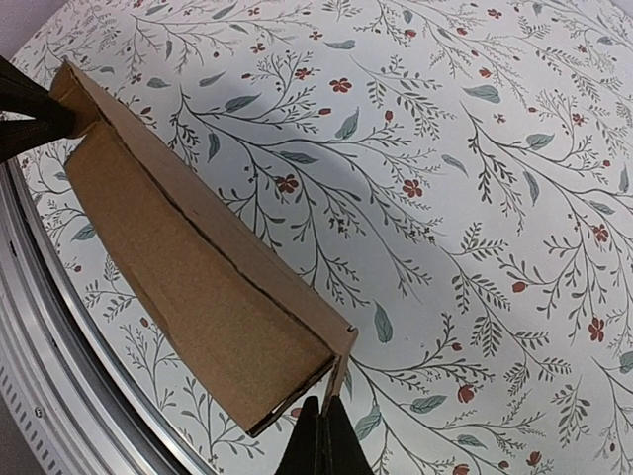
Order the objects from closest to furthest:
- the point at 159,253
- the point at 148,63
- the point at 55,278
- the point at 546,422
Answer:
the point at 159,253 → the point at 546,422 → the point at 55,278 → the point at 148,63

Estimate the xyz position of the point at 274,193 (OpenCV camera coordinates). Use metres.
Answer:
(-0.031, -0.030, 0.236)

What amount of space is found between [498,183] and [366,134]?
0.106 meters

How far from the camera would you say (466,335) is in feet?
0.648

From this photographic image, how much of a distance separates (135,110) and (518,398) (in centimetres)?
39.7

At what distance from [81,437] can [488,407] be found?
1.038 ft

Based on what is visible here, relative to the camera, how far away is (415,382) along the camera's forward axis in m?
0.194

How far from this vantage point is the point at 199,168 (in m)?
0.249

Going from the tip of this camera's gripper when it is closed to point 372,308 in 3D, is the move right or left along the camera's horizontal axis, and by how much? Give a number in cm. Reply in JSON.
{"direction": "right", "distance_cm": 3.3}

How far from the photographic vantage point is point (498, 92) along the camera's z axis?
9.49 inches

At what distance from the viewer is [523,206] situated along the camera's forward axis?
0.705ft

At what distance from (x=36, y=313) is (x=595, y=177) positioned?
511 millimetres

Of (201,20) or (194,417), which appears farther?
(201,20)

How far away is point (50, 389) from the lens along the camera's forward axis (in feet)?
0.696

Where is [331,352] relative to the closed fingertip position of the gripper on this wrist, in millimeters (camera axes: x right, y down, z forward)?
(4, -11, 21)

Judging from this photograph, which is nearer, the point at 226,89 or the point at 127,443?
the point at 127,443

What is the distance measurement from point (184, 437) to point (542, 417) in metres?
0.252

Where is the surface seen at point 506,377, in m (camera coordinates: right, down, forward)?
(0.126, 0.094, 0.187)

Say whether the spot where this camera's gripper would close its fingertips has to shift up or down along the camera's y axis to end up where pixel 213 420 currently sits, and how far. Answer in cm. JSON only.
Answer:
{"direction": "down", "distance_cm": 7.3}

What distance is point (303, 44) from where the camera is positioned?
10.76 inches

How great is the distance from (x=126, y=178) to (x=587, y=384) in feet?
1.058

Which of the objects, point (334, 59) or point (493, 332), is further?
point (334, 59)

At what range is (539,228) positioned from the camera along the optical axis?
0.209 m

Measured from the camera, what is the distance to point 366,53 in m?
0.263

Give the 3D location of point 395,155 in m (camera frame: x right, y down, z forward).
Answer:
(0.056, -0.057, 0.235)

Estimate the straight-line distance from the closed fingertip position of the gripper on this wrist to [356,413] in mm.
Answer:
118

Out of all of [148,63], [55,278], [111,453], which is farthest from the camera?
[148,63]
